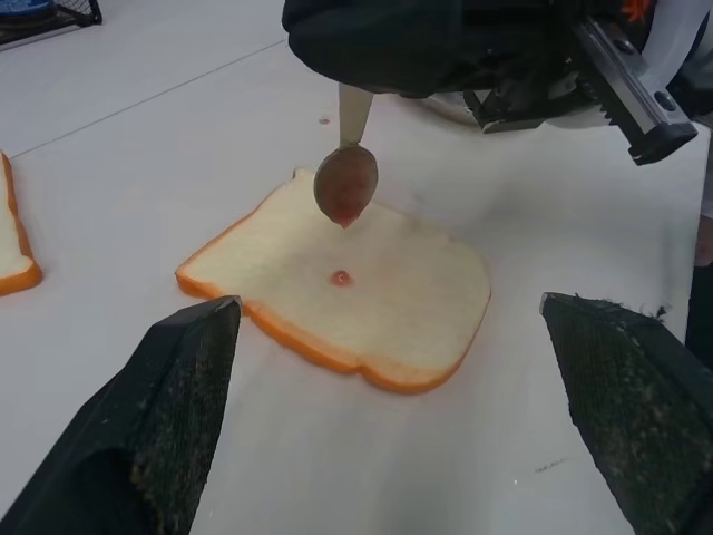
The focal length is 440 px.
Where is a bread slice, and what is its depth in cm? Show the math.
Position in the image: (357, 285)
Opposite edges: (232, 226), (472, 340)
Span in pixels = √((472 − 232)² + (340 − 226)²) = 266 px
Physical span ≈ 14.2 cm
Depth = focal length × physical span ÷ span in pixels = 440 × 14.2 ÷ 266 = 23.5 cm
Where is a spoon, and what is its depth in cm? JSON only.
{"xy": [347, 177], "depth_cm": 18.3}
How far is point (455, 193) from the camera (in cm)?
30.1
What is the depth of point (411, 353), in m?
0.20
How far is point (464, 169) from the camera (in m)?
0.32
